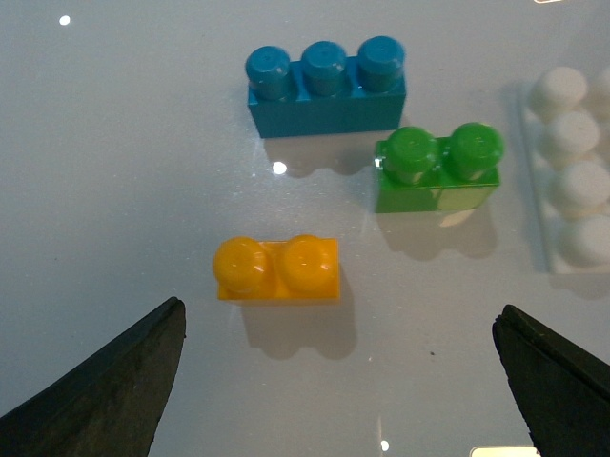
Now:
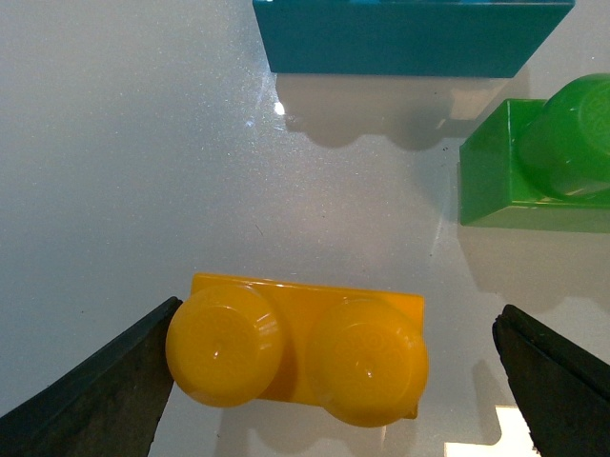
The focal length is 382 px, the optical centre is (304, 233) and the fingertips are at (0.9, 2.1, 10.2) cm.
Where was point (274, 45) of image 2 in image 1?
[261, 124]
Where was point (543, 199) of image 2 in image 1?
[397, 187]
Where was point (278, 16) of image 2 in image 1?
[259, 111]
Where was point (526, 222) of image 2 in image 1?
[402, 204]
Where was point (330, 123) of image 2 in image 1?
[297, 164]
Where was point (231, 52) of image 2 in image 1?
[235, 130]
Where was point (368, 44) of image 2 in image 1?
[313, 119]
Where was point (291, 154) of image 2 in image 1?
[275, 183]
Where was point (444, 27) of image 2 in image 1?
[346, 109]
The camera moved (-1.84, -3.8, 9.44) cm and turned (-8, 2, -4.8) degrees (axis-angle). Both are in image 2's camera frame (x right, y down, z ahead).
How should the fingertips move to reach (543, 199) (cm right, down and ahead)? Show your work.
Match in image 1: (397, 187)
Lens distortion: small
With the camera's turn undone = (397, 187) rotated by (8, -2, 4.8) degrees = (391, 140)
Parallax in x = 391 - 543 = -152 px
Pixels from centre = 391 - 304 = 87 px
Depth = (focal length * move right - pixels from centre * move ahead) / parallax = (382 * (-1.84) - 87 * 9.44) / (-152) = (-702.88 - 821.28) / (-152) = -1524.16 / (-152) = 10.0 cm
Right of the camera = (x - centre x) * depth / focal length = (543 - 304) * 10.0 / 382 = 6.3 cm
Down from the camera = (y - centre y) * depth / focal length = (199 - 233) * 10.0 / 382 = -0.9 cm
Offset = (right, down, depth) - fingertips = (6.3, -0.9, 10.0) - (0.9, 2.1, 10.2) = (5.4, -3.0, -0.2) cm
Would closing now pinch that exact spot? no
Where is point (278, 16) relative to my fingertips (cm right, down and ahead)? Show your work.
Match in image 1: (259, 111)
Lens distortion: small
With the camera's turn undone = (259, 111) rotated by (8, -2, 4.8) degrees = (256, 44)
Parallax in y = 44 - 16 = 28 px
Pixels from centre = 44 - 233 = -189 px
Depth = (focal length * move down - pixels from centre * move ahead) / parallax = (382 * (-3.8) - (-189) * 9.44) / 28 = (-1451.6 - (-1784.16)) / 28 = 332.56 / 28 = 11.9 cm
Right of the camera = (x - centre x) * depth / focal length = (278 - 304) * 11.9 / 382 = -0.8 cm
Down from the camera = (y - centre y) * depth / focal length = (16 - 233) * 11.9 / 382 = -6.8 cm
Offset = (right, down, depth) - fingertips = (-0.8, -6.8, 11.9) - (0.9, 2.1, 10.2) = (-1.7, -8.9, 1.7) cm
Would closing now pinch that exact spot? no
